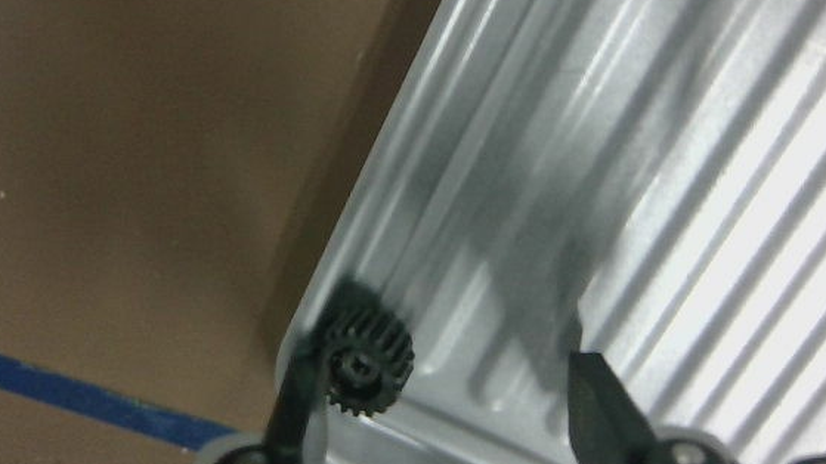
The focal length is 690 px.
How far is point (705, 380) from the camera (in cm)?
15.6
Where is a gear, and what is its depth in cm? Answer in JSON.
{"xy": [367, 343], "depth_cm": 14.7}
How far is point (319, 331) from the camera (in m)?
0.16
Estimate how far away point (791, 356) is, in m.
0.15
